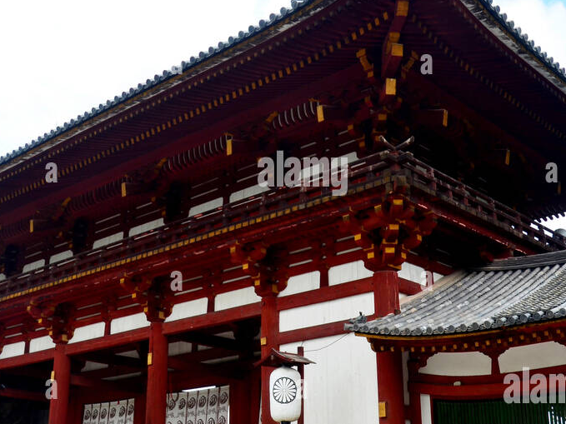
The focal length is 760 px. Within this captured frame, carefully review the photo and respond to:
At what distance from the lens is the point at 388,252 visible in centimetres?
1330

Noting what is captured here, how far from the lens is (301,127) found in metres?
15.7

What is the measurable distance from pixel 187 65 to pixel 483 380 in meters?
7.98

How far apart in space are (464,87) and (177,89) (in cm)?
574

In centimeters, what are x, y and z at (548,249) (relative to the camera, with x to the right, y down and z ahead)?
(617, 87, 1753)

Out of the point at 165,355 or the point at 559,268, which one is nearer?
the point at 559,268

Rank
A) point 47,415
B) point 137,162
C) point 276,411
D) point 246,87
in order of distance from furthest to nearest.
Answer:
point 47,415 → point 137,162 → point 246,87 → point 276,411

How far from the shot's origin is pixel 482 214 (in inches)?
587

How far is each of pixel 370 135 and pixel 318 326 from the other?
3771 millimetres

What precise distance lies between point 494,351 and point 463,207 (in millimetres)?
3064

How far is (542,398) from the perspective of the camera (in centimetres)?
1190

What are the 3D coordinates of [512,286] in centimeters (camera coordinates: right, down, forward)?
(423, 136, 1395)

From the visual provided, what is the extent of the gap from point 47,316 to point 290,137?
8106 mm

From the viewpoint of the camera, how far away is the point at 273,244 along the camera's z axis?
48.9 ft

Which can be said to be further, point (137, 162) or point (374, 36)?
point (137, 162)

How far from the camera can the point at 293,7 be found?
1304 centimetres

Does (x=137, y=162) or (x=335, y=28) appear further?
(x=137, y=162)

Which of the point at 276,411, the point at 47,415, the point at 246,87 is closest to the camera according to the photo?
the point at 276,411

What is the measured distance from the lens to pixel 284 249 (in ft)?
49.3

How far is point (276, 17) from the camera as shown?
13323 mm

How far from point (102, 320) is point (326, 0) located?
1009 cm

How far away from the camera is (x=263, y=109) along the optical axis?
15.6m

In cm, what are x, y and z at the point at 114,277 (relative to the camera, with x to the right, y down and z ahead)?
(-377, 147, 1721)
